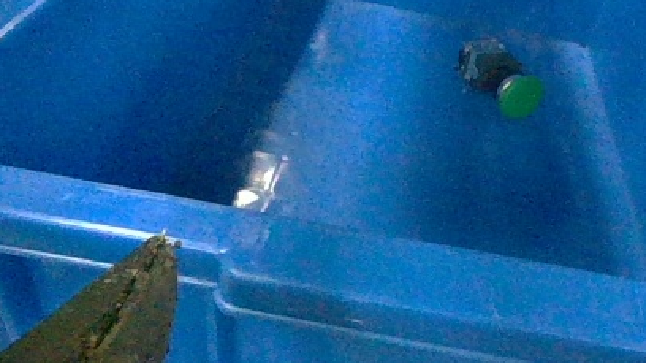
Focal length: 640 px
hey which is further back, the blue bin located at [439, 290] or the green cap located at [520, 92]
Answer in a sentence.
The green cap lies farther out.

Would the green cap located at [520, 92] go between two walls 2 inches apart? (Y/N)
Y

